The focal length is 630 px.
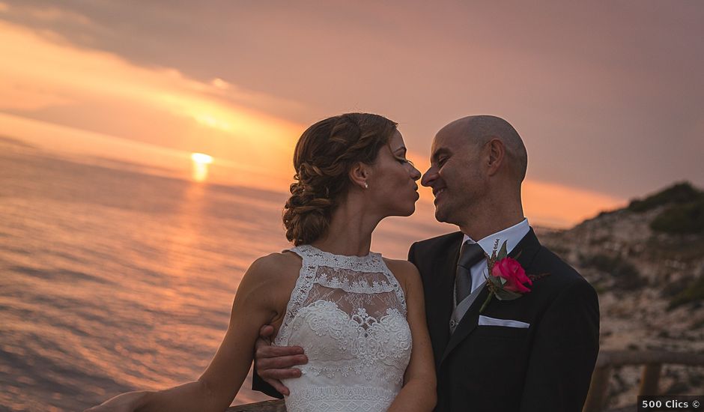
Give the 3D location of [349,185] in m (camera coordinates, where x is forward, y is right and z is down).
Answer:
(3.63, -0.02, -0.12)

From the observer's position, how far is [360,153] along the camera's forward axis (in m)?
3.55

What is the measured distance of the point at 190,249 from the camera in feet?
93.8

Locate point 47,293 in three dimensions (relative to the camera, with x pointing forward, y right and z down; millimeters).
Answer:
(15750, -7662, 2196)

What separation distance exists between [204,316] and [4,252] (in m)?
7.23

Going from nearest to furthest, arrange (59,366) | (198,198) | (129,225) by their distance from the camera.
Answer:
(59,366)
(129,225)
(198,198)

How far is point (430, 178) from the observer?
3814 mm

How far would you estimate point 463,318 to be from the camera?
3.24 metres

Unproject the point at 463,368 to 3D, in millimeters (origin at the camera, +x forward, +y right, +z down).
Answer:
(3158, 561, 818)

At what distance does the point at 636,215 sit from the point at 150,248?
20893 mm

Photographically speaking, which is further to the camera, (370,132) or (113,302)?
(113,302)

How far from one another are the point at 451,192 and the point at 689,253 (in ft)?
62.6

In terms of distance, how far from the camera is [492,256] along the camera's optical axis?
3354 millimetres

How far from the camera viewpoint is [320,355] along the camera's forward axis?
3.21 meters

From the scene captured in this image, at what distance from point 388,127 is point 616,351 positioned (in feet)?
10.6

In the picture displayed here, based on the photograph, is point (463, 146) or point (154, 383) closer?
point (463, 146)

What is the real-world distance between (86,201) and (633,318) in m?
31.7

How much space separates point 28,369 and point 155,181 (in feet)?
210

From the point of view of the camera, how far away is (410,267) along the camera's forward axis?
3740 mm

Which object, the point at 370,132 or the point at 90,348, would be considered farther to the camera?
the point at 90,348

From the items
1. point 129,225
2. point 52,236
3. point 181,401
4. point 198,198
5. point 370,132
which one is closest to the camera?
point 181,401

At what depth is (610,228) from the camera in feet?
87.1

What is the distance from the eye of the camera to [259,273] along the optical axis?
3207mm
